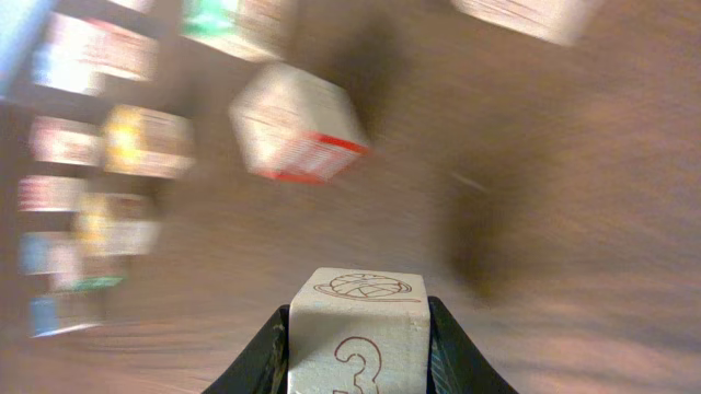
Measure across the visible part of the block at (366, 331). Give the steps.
Physical span ~ 3.1 cm
Opposite edges: (289, 331), (428, 331)
Apparent span = 428 - 289 = 139 px
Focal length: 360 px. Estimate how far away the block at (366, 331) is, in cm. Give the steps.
Depth = focal length * physical span / apparent span = 360 * 3.1 / 139 = 8.0 cm
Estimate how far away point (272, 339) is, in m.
0.07
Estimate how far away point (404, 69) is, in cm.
13.4
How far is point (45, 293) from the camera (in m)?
0.39
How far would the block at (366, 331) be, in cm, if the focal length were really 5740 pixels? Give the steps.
Depth = focal length * physical span / apparent span = 5740 * 3.1 / 139 = 128.0 cm
